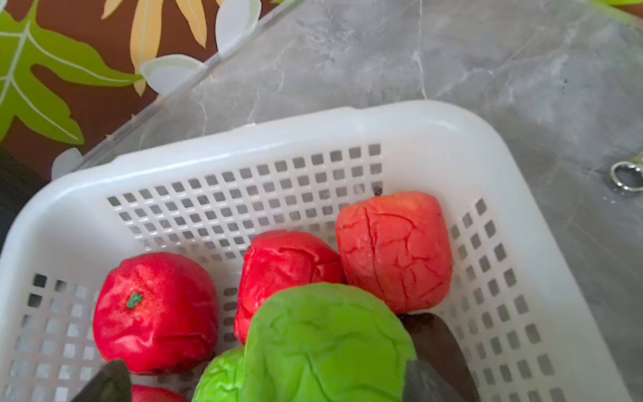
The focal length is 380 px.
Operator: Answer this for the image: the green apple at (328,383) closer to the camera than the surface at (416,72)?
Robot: Yep.
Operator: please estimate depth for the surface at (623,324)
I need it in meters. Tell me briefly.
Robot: The distance from the camera to the surface at (623,324) is 0.26 m.
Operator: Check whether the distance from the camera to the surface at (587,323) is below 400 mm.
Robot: Yep.
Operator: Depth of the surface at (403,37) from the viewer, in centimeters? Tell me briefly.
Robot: The camera is separated from the surface at (403,37) by 37 cm.
